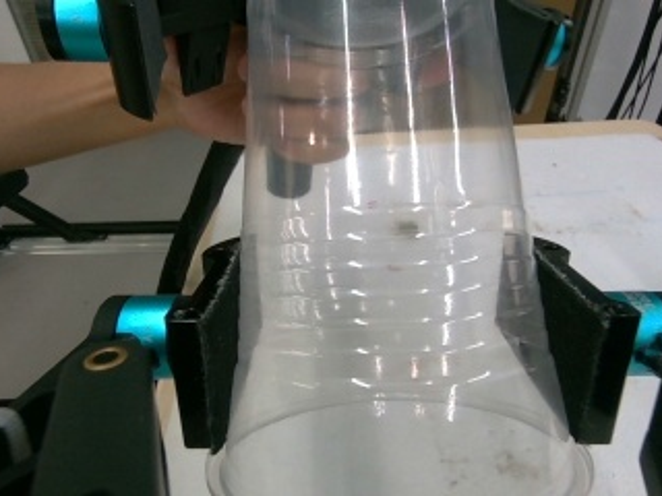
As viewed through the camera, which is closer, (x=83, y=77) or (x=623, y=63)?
(x=83, y=77)

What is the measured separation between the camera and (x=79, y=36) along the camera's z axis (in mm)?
125

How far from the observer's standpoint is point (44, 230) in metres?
1.646

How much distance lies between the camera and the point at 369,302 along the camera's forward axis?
7.6 cm

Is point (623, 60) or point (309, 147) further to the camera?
point (623, 60)

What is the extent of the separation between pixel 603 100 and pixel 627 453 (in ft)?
6.714

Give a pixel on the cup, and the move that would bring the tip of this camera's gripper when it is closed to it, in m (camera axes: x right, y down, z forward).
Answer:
(392, 257), offset (0.001, -0.007, -0.034)

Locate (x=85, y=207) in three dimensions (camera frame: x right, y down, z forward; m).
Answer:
(-1.056, -0.174, 1.929)

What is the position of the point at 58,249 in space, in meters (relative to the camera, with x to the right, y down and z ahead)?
(-0.987, 0.004, 1.623)

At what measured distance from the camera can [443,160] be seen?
0.082m

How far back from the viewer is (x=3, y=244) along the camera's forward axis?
5.330ft

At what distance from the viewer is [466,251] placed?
0.079 metres

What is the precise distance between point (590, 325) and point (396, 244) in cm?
3.4

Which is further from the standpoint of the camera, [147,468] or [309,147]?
[309,147]

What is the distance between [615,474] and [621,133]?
47.6 centimetres

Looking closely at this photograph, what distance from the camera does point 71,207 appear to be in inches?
76.08

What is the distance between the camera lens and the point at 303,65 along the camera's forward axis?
82 mm

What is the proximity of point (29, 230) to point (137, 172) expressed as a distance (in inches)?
25.05
